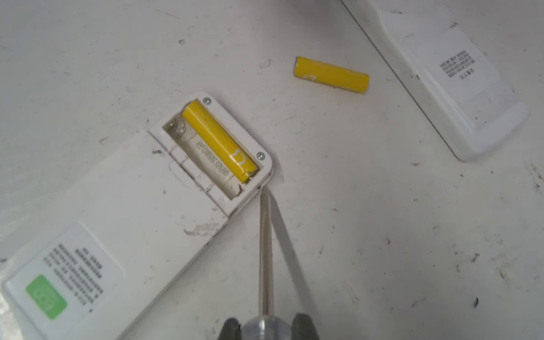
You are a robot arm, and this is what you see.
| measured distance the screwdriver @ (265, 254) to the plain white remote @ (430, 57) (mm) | 146 |
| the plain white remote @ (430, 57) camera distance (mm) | 186 |
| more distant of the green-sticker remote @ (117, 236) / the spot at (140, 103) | spot at (140, 103) |
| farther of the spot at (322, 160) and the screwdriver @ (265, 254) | spot at (322, 160) |
